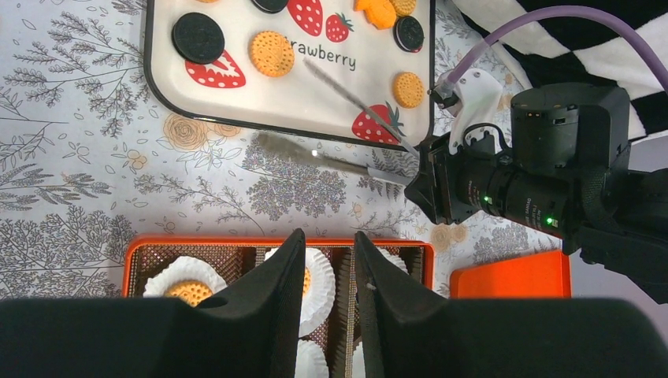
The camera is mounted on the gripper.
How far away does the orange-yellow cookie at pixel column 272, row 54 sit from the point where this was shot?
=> 36.2 centimetres
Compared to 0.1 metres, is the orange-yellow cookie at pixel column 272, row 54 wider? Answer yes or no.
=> no
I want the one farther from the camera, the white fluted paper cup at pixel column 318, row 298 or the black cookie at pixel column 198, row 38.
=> the white fluted paper cup
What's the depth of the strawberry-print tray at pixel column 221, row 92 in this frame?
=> 33.9 centimetres
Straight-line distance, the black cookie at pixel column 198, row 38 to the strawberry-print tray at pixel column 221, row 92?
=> 5.2 centimetres
